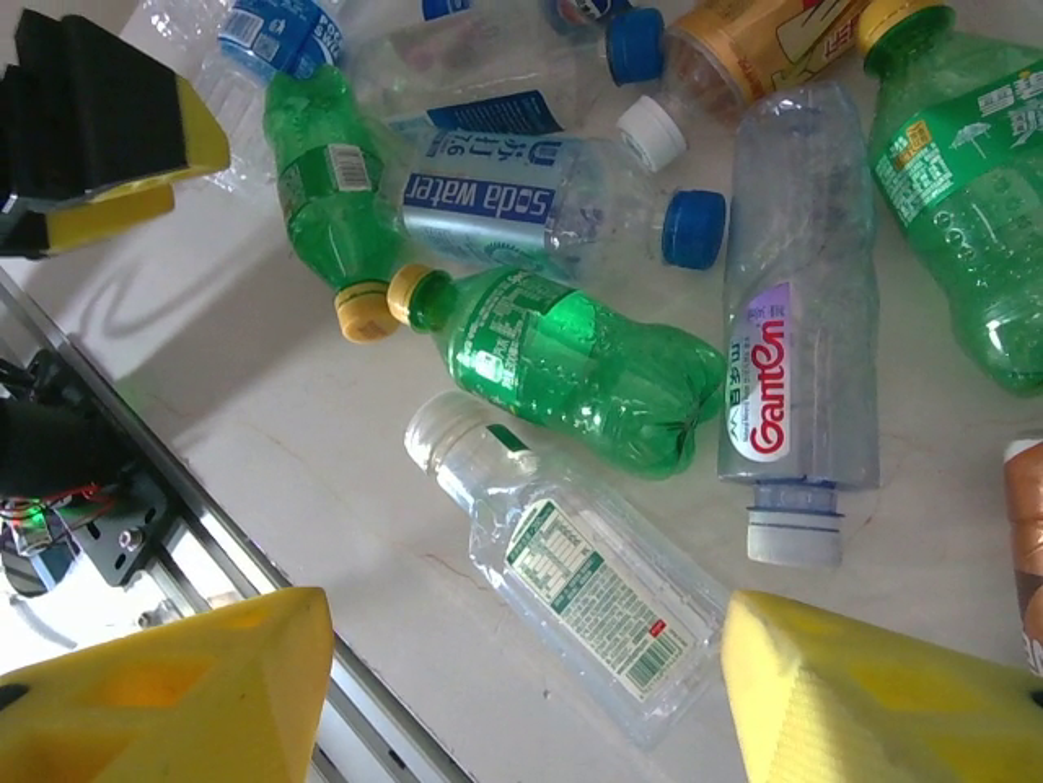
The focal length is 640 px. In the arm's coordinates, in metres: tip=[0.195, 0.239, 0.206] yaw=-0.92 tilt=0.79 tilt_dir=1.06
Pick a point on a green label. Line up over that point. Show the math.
Green label: at (972, 134)
Where the gripper would land: (676, 582)
Offset right in the picture: about 0.104 m
Offset up in the picture: about 0.143 m
Picture right, in the arm's axes = (cos(yaw), sin(yaw)) = (cos(-0.92), sin(-0.92)) = (0.606, -0.796)
Picture up, in the arm's axes = (-sin(yaw), cos(yaw)) = (0.796, 0.606)
Move = offset right * picture right + offset up * picture up = 0.104 * (0.606, -0.796) + 0.143 * (0.796, 0.606) = (0.177, 0.004) m
Target = tip + move = (0.195, 0.239) + (0.177, 0.004) = (0.372, 0.243) m
Length of the move = sqrt(0.177^2 + 0.004^2) = 0.177 m
Lined up before moving (within 0.02 m)? 0.177 >= 0.02, so no
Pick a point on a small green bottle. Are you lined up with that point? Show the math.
Small green bottle: at (343, 232)
Where the gripper would land: (676, 582)
Offset right in the picture: about -0.157 m
Offset up in the picture: about 0.165 m
Picture right, in the arm's axes = (cos(yaw), sin(yaw)) = (cos(-0.92), sin(-0.92)) = (0.606, -0.796)
Picture up, in the arm's axes = (-sin(yaw), cos(yaw)) = (0.796, 0.606)
Move = offset right * picture right + offset up * picture up = -0.157 * (0.606, -0.796) + 0.165 * (0.796, 0.606) = (0.036, 0.225) m
Target = tip + move = (0.195, 0.239) + (0.036, 0.225) = (0.231, 0.464) m
Length of the move = sqrt(0.036^2 + 0.225^2) = 0.228 m
Lined up (within 0.02 m)? 0.228 >= 0.02, so no
